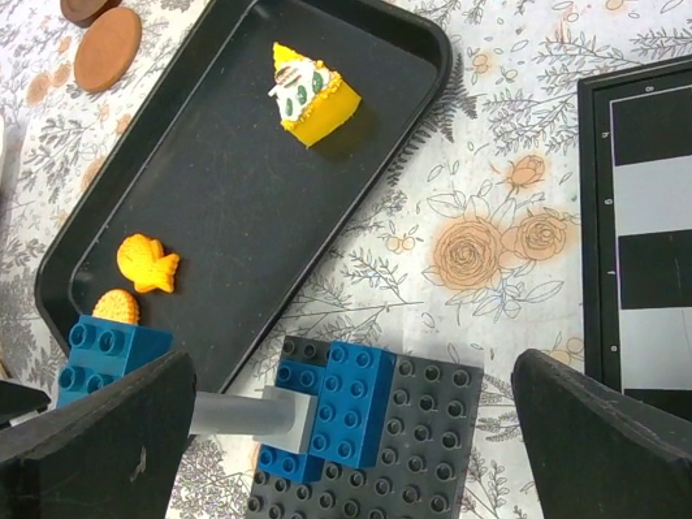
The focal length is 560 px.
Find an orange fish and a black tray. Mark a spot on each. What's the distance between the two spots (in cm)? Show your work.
Orange fish: at (146, 267), depth: about 42.5 cm
Black tray: at (211, 184), depth: about 43.4 cm
Offset across the image: about 8.0 cm
Depth offset = 43.4 - 42.5 = 0.9 cm
Straight-line distance = sqrt(offset across the image^2 + depth offset^2) = sqrt(8.0^2 + 0.9^2) = 8.1 cm
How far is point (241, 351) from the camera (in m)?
0.38
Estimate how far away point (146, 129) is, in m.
0.47
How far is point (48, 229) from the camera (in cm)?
52.9
